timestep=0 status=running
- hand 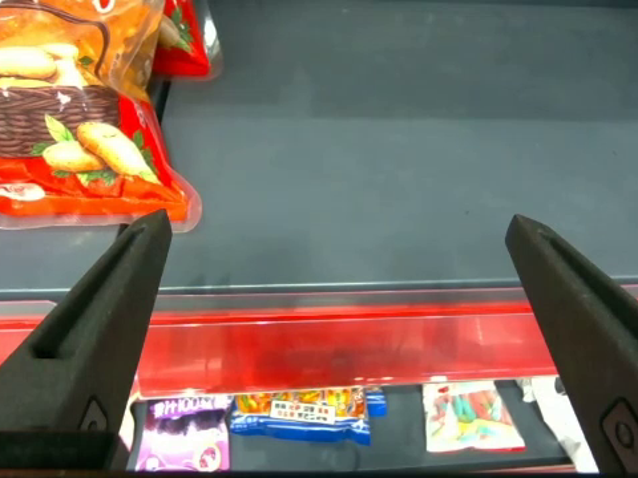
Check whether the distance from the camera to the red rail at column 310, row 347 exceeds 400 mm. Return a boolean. False
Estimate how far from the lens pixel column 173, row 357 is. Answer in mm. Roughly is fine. 177
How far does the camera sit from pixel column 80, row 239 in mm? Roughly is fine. 190
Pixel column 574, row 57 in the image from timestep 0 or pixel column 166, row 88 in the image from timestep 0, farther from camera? pixel column 574, row 57 in the image from timestep 0
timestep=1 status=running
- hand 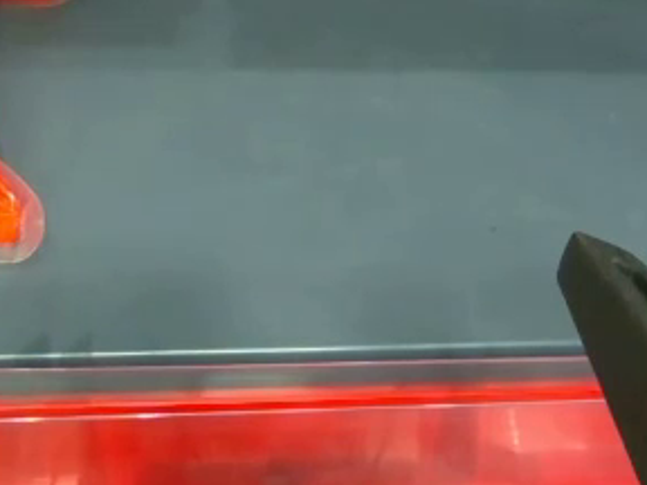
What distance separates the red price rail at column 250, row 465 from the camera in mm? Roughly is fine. 182
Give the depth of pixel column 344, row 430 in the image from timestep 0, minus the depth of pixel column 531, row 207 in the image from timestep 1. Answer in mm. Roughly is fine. 252
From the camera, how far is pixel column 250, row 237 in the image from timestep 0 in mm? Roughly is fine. 201
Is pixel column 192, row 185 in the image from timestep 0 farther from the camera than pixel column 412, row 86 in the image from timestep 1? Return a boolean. False
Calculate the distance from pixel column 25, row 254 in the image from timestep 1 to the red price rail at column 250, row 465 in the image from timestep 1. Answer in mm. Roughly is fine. 83
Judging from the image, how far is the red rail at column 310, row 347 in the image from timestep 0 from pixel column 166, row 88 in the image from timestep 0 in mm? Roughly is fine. 184
